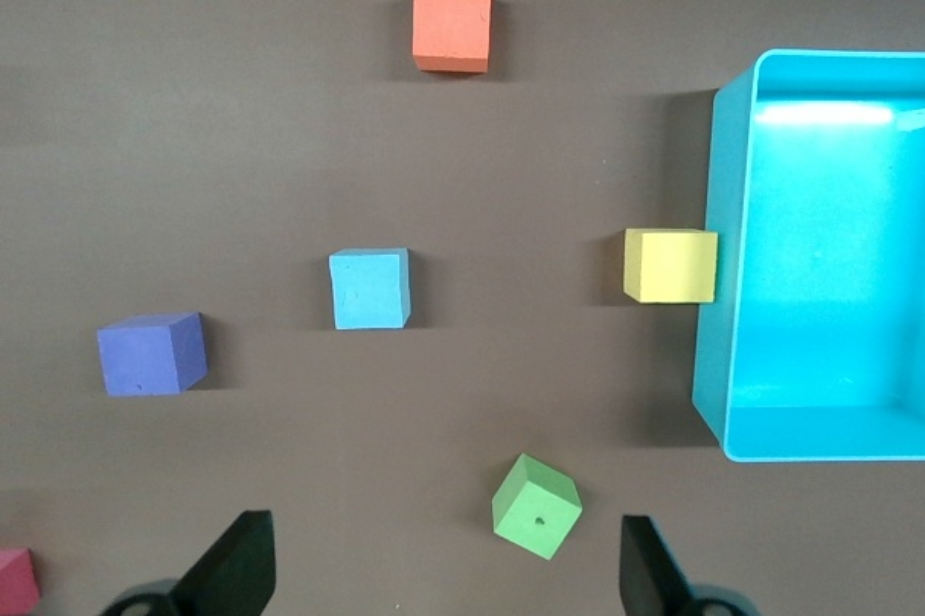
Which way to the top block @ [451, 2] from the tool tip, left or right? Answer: left
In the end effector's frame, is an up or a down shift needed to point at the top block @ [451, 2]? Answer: Move the gripper up.
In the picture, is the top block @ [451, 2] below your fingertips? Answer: No.
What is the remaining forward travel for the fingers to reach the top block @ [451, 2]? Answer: Still 32.0cm.
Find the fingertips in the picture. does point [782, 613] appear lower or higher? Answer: Point [782, 613] is lower in the picture.
